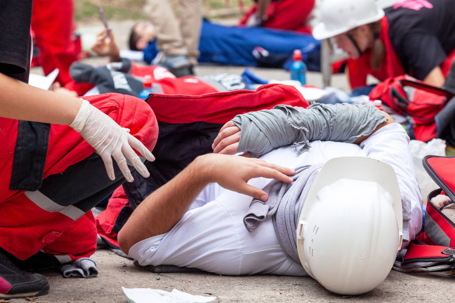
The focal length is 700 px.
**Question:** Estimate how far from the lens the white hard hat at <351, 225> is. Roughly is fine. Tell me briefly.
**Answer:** Maybe 5 ft.

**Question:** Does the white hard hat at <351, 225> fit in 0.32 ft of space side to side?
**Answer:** No

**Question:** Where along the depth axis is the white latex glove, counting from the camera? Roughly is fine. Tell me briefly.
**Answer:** Approximately 5 ft.

